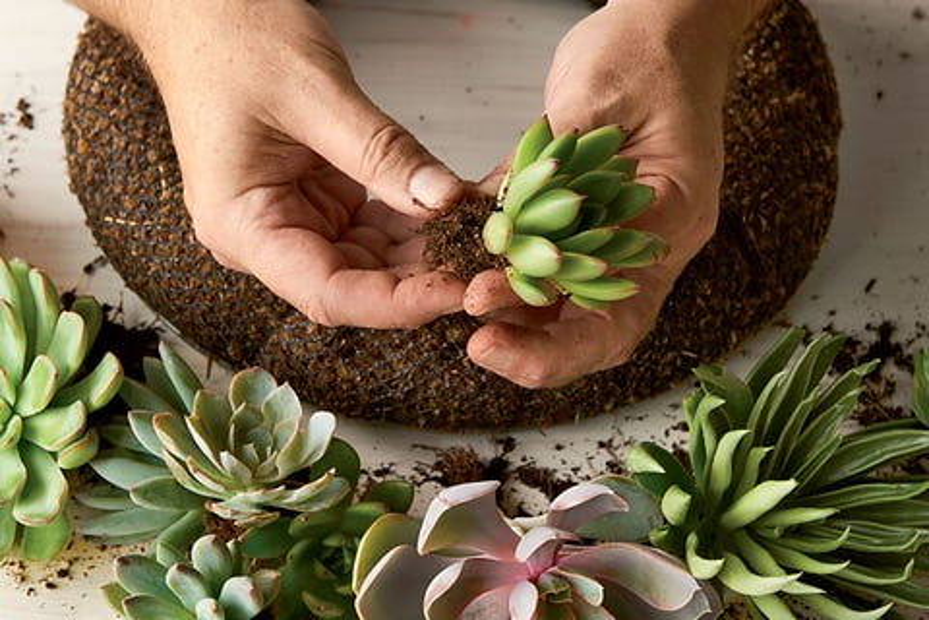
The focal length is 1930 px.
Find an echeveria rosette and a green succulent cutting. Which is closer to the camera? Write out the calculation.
Echeveria rosette: pixel (208, 456), depth ≈ 77.9 cm
Green succulent cutting: pixel (571, 219), depth ≈ 68.4 cm
Compare the depths: 68.4 < 77.9
Closer to the camera: green succulent cutting
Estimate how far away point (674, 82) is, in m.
0.82
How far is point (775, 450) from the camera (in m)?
0.80
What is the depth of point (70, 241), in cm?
93.7
